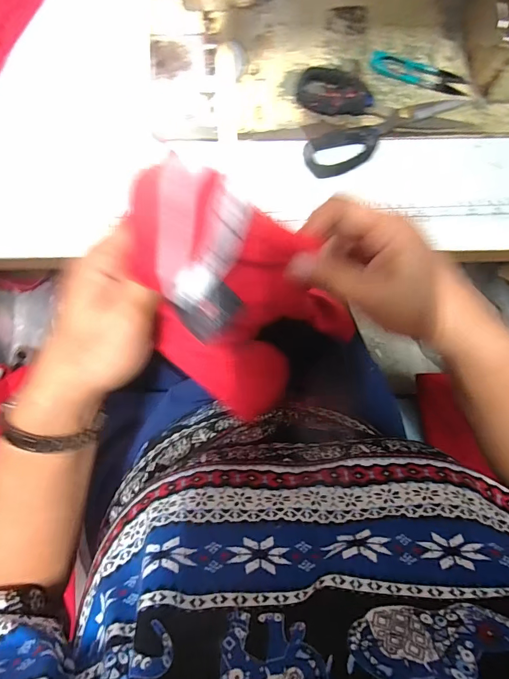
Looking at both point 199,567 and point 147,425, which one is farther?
point 147,425

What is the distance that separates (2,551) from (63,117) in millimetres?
379

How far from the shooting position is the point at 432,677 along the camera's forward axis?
0.537 feet

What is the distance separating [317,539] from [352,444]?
8.5 centimetres

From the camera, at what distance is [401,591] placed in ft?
0.67

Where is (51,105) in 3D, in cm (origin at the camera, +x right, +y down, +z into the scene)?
(-20.0, -23.0, 36.9)

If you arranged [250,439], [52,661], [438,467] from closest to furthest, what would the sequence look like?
[52,661] < [438,467] < [250,439]

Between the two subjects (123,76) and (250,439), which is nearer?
(250,439)

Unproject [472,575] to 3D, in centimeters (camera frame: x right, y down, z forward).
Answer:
(12.1, 13.1, 20.8)

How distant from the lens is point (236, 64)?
0.38 m

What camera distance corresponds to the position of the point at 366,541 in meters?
0.22

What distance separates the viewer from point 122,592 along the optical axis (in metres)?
0.20

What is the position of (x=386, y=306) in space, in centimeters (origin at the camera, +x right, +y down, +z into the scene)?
(8.3, -2.1, 23.7)

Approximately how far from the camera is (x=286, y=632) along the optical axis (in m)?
0.19

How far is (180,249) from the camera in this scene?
181mm

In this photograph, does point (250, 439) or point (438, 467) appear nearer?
point (438, 467)

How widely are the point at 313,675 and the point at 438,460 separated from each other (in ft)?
0.51

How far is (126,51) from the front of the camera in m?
0.38

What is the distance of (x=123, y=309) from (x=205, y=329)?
0.05 m

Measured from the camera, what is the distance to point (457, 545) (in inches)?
8.62

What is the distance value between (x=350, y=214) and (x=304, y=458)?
17.0 centimetres

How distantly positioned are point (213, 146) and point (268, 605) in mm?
377

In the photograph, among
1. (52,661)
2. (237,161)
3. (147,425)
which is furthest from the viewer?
(147,425)
